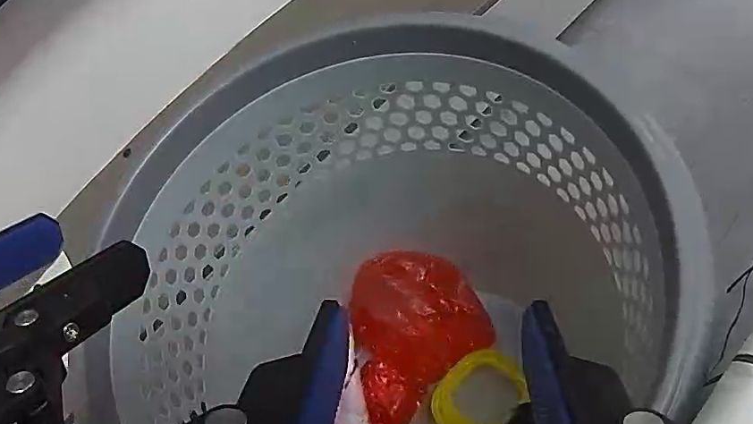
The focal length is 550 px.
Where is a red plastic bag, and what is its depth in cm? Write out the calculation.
Location: (418, 316)
Endpoints: (365, 361), (494, 340)
Size in the image = sqrt((494 - 365)**2 + (361 - 340)**2) = 131 px
Real size ~ 9.7 cm
Distance from the camera = focal length * real size / size in the image = 550 * 9.7 / 131 = 40.7 cm
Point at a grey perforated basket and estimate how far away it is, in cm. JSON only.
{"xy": [463, 138], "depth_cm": 30.1}
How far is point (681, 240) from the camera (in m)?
0.166
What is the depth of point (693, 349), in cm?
14.7
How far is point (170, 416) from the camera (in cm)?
22.6
